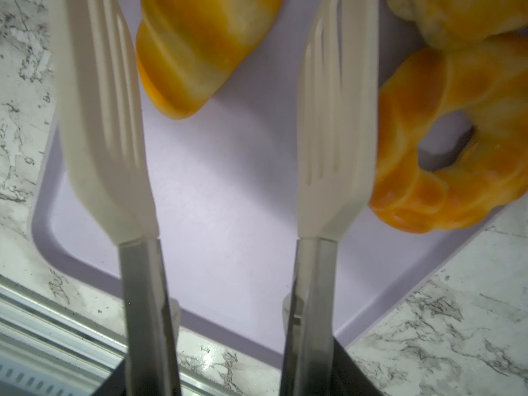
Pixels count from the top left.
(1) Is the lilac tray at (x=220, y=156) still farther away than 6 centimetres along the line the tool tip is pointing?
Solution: yes
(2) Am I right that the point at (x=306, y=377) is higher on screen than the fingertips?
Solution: No.
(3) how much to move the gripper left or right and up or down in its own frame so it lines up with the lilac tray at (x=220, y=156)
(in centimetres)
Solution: Shift 1.0 centimetres left and 4.2 centimetres up.
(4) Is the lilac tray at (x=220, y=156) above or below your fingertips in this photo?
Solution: In the photo, the lilac tray at (x=220, y=156) is above the fingertips.
